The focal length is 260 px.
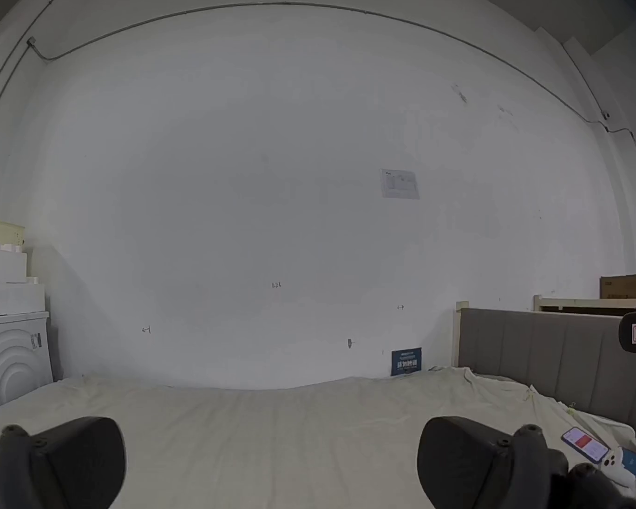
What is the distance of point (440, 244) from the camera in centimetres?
135.4

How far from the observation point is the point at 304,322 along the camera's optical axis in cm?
116.4

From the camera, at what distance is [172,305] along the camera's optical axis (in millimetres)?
1069

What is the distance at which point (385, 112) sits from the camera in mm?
1429

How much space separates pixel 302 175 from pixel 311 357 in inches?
34.32

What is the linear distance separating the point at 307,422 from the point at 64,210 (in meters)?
1.669

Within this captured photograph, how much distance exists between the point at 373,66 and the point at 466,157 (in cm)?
83.2

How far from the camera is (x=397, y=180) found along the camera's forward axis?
1364 mm

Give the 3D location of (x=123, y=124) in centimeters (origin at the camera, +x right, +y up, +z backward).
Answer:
(-109.3, 83.0, -115.5)

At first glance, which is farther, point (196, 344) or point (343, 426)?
point (196, 344)

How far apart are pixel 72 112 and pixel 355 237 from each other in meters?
2.056

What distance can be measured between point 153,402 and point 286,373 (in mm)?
600

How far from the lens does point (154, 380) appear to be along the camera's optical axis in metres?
0.987

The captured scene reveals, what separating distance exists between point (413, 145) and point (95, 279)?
1.890m

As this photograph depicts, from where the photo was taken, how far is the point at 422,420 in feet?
2.201

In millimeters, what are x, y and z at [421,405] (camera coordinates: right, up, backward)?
(384, -504, -780)

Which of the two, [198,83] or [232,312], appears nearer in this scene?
[232,312]

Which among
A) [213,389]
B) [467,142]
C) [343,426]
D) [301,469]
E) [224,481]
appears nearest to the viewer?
[224,481]

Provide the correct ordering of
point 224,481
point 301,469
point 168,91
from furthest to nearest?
point 168,91
point 301,469
point 224,481

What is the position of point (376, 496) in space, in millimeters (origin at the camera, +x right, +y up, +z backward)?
(143, -466, -367)

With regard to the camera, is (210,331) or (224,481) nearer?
(224,481)

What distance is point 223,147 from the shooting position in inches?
48.32

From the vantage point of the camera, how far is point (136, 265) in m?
1.064
